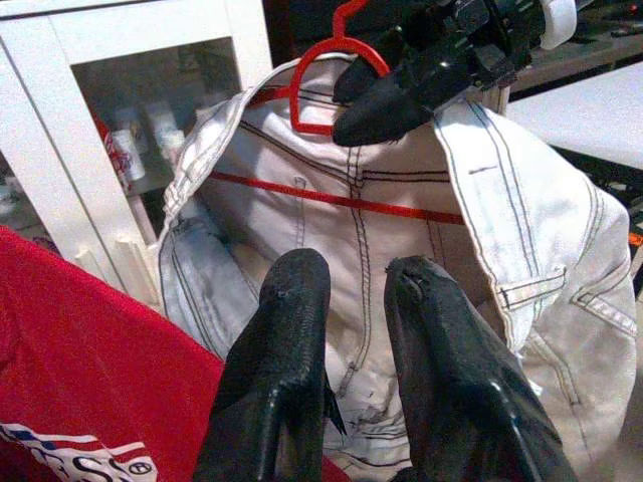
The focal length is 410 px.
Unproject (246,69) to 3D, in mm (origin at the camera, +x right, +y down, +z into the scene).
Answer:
(-133, -290, 684)

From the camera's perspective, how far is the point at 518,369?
2.49 inches

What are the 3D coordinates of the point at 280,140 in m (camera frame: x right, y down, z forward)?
(-0.035, -0.079, 0.316)

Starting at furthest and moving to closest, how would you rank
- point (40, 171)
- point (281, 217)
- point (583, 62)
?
point (583, 62) > point (40, 171) > point (281, 217)

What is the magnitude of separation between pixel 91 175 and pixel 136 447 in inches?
20.49

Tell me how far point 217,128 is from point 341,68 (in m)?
0.094

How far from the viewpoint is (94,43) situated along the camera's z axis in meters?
0.555

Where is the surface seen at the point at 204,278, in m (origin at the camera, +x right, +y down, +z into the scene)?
(-0.105, 0.031, 0.355)

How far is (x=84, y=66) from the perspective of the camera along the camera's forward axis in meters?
0.580

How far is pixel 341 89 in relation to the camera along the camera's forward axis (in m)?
0.271

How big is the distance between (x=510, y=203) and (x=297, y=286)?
0.600 ft

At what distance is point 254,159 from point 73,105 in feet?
1.306

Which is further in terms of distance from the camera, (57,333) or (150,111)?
(150,111)

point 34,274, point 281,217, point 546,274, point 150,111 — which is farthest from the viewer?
point 150,111

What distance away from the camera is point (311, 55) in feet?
0.846

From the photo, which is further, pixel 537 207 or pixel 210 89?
pixel 210 89

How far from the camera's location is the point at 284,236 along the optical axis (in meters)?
0.372

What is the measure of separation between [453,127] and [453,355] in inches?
7.40

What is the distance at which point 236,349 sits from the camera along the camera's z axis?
68 mm

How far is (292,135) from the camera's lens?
307mm

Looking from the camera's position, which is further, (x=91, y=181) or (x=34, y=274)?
(x=91, y=181)

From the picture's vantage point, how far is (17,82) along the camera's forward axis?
0.531 m

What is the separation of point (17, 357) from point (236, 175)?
206 millimetres
